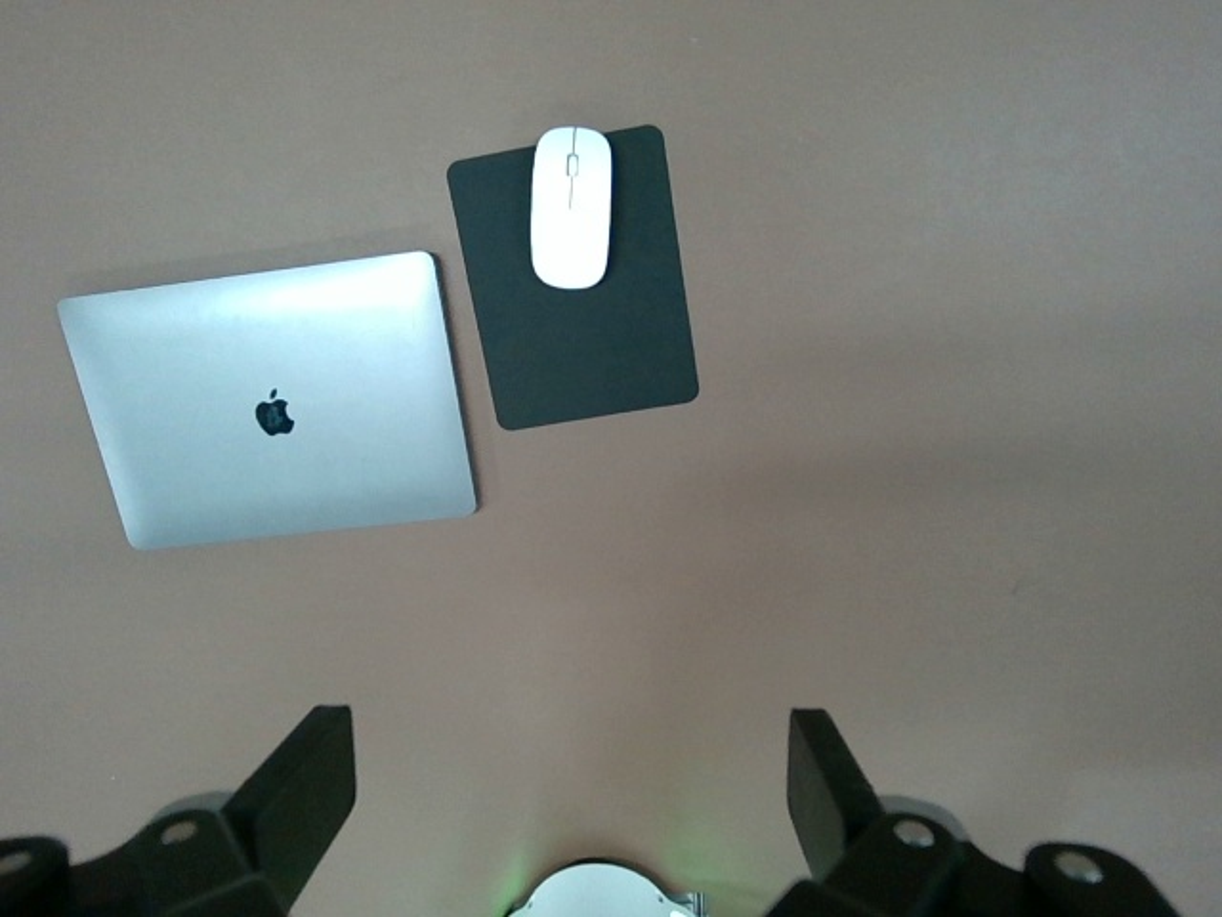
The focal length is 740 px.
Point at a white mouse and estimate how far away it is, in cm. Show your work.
Pixel: (569, 186)
Endpoints: (568, 289), (573, 127)
Apparent size = sqrt((573 - 568)^2 + (289 - 127)^2) = 162 px
True size ≈ 11.4 cm
Depth = focal length * true size / apparent size = 740 * 11.4 / 162 = 52.1 cm
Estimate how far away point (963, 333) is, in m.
0.575
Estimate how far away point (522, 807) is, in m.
0.693
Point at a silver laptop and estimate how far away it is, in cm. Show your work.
Pixel: (277, 402)
Endpoints: (94, 429), (456, 381)
Apparent size = sqrt((456 - 94)^2 + (429 - 381)^2) = 365 px
True size ≈ 30.6 cm
Depth = focal length * true size / apparent size = 740 * 30.6 / 365 = 62.0 cm
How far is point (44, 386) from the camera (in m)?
0.602
